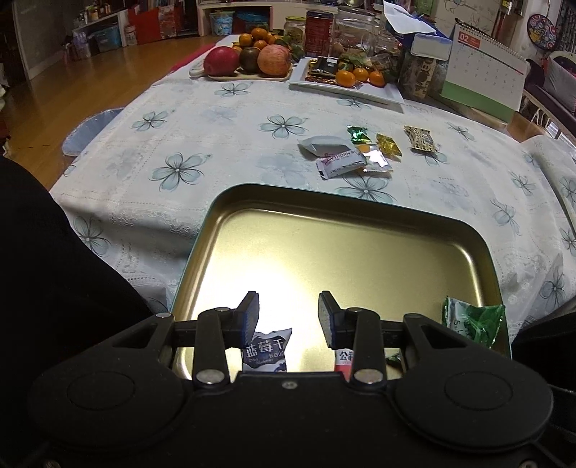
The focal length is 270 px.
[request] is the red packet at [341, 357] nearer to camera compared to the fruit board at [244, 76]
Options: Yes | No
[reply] Yes
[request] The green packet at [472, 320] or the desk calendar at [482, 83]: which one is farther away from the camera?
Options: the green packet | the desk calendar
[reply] the desk calendar
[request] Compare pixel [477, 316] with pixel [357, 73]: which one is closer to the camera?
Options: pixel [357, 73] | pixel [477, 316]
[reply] pixel [477, 316]
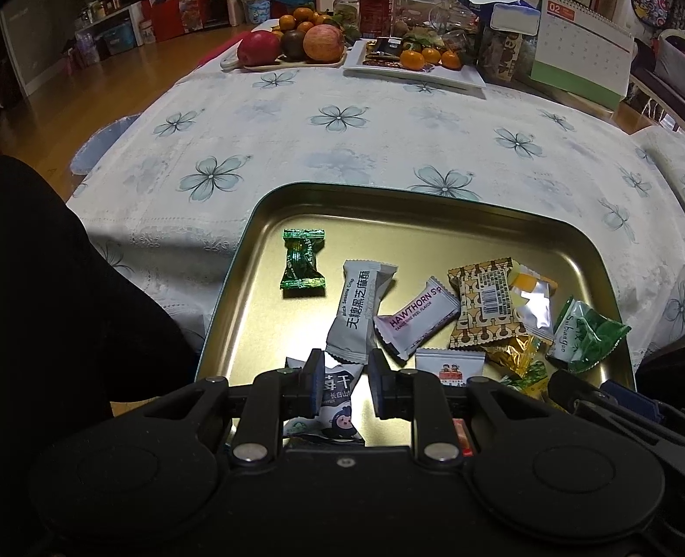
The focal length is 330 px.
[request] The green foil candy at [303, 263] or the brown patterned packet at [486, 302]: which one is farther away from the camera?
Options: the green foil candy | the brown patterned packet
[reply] the green foil candy
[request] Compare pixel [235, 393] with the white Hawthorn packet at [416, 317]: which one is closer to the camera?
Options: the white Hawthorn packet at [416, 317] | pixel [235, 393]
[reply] pixel [235, 393]
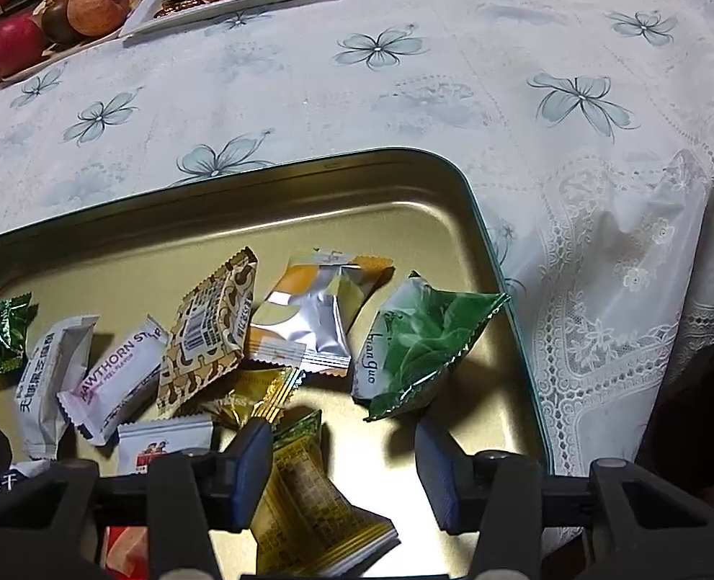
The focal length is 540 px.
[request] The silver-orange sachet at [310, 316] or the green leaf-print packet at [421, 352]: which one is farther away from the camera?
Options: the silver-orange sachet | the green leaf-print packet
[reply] the silver-orange sachet
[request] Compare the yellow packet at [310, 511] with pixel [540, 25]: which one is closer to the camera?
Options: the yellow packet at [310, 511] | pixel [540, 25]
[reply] the yellow packet at [310, 511]
